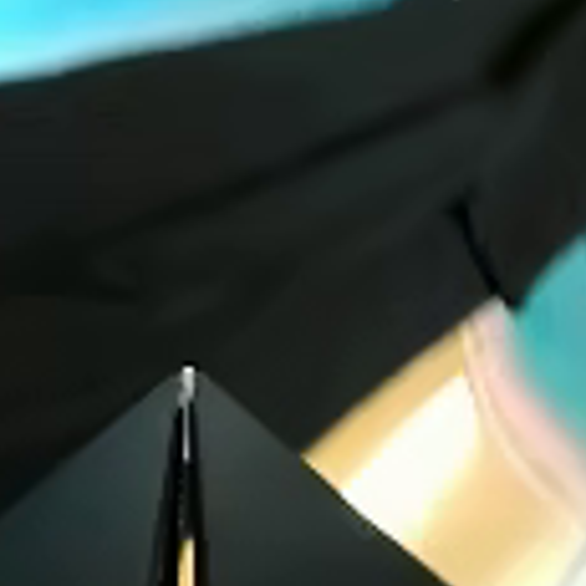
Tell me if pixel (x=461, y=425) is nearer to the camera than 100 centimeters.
yes
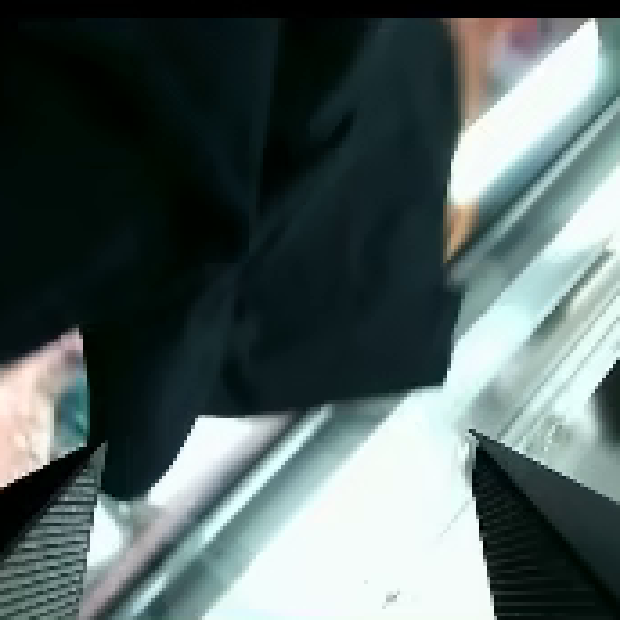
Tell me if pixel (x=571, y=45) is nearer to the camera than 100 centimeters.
yes
